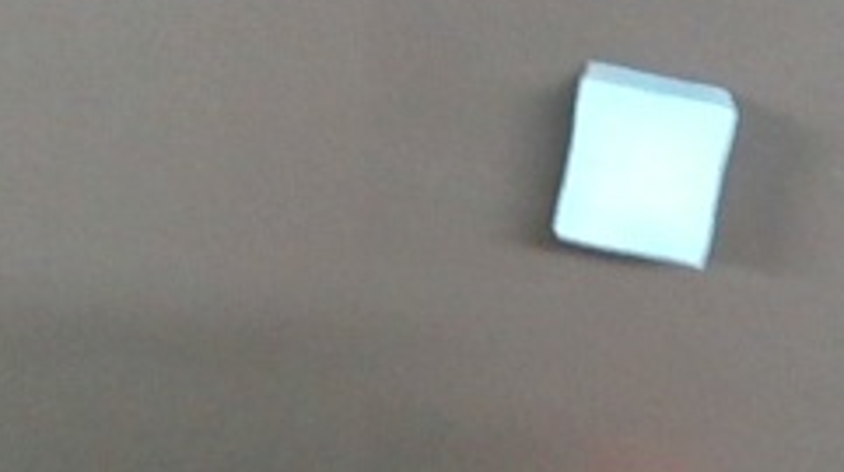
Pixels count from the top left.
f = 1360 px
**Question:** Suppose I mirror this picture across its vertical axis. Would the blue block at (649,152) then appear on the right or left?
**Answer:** left

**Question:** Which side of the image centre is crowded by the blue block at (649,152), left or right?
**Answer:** right

